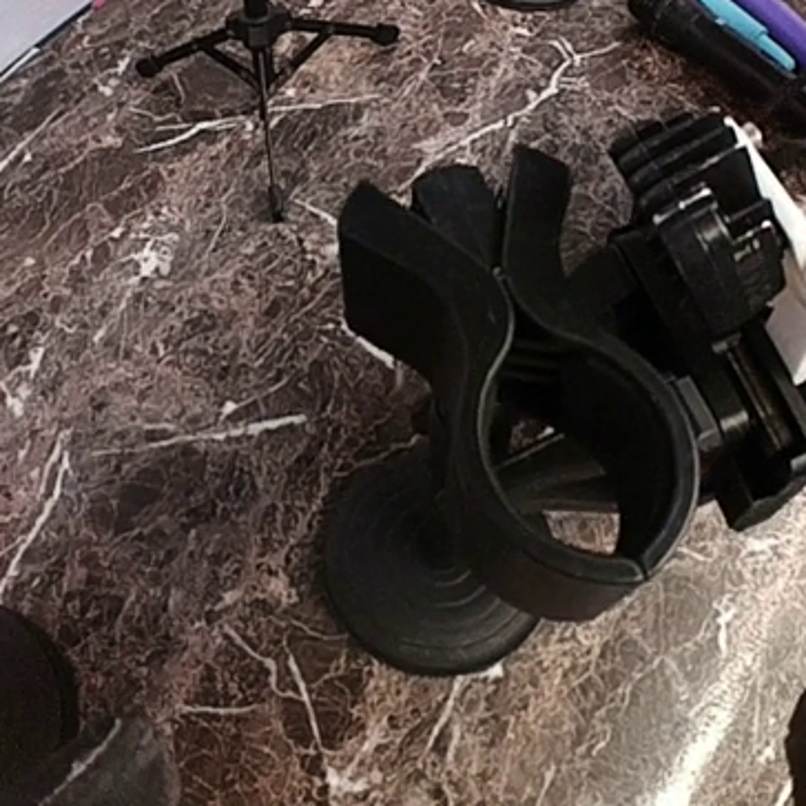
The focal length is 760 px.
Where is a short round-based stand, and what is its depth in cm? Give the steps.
Location: (404, 592)
Opposite edges: (348, 486), (473, 671)
Size in pixels = √((473 - 348)² + (671 - 486)²) = 223 px
True size ≈ 10.5 cm
Distance = focal length × true size / size in pixels = 760 × 10.5 / 223 = 35.8 cm
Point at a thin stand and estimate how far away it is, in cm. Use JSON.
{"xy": [255, 27], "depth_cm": 42.0}
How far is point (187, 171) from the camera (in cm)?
45.8
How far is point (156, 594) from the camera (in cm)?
33.2
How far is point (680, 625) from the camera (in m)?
0.345
